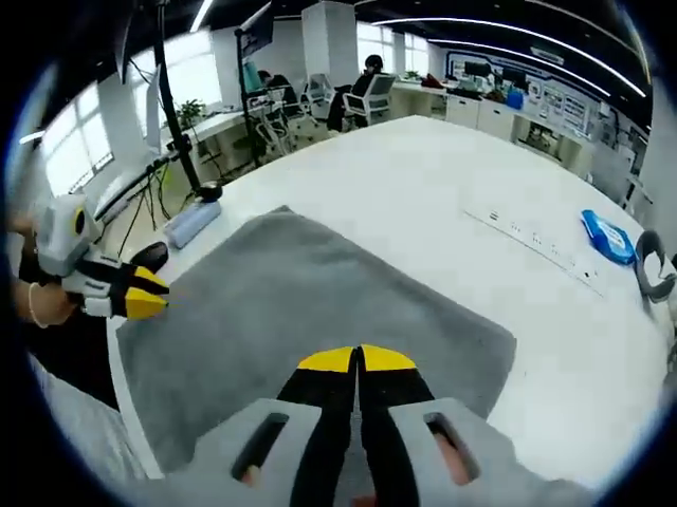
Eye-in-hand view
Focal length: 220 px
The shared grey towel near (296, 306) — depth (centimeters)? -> The image puts the shared grey towel near (296, 306) at a depth of 22.0 cm.
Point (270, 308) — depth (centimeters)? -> The image puts point (270, 308) at a depth of 21.9 cm.
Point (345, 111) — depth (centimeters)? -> The image puts point (345, 111) at a depth of 259.6 cm.
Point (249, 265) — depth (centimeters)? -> The image puts point (249, 265) at a depth of 26.5 cm.
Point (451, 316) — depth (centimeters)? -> The image puts point (451, 316) at a depth of 19.8 cm.
